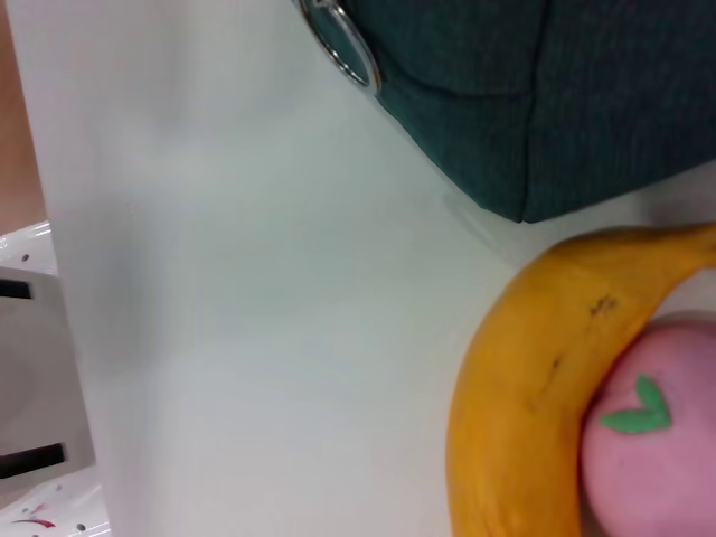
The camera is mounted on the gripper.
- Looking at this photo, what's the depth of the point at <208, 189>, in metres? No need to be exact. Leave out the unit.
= 0.25
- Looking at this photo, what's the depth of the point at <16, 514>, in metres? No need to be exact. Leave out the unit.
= 0.68
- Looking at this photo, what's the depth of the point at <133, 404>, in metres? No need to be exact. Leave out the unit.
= 0.25
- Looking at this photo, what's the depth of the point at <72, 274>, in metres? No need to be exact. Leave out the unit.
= 0.26
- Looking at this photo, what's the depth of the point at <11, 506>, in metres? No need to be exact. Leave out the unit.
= 0.69
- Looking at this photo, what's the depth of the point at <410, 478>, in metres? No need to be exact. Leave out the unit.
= 0.23
